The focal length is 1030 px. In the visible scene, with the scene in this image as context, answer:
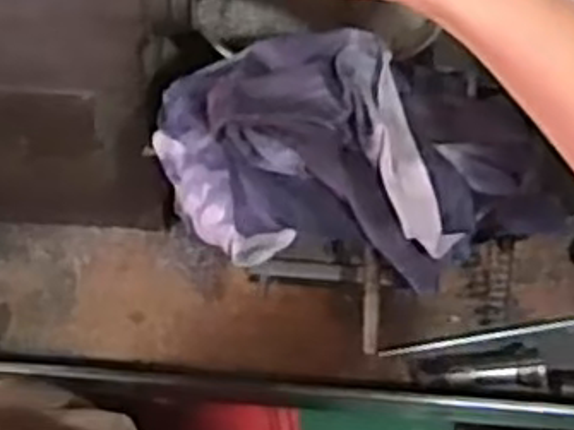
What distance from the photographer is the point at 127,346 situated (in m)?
0.660

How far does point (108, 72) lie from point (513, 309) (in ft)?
1.027

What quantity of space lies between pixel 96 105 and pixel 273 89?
126mm

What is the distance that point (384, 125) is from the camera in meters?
0.444

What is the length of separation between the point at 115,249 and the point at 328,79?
279 mm

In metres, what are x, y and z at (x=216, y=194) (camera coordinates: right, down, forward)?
(-0.032, -0.009, 0.466)

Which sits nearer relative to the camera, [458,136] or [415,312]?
[458,136]

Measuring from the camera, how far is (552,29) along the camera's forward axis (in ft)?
1.212

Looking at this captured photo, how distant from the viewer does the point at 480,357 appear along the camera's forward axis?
65.2 centimetres

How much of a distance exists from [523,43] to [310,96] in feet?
0.320

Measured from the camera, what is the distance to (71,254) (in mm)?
666

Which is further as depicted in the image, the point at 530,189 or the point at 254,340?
the point at 254,340

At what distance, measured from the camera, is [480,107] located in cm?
45.7

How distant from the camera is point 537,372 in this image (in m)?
0.652

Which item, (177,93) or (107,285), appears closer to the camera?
(177,93)

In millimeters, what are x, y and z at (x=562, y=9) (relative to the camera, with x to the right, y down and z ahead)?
(97, -72, 374)

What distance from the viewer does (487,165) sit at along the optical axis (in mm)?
445

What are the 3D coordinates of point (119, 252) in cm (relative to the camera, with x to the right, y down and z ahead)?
(-11.2, 2.5, 68.1)

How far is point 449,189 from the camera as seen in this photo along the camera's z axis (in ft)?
1.444

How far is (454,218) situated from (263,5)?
0.164 meters

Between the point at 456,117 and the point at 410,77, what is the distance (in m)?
0.030
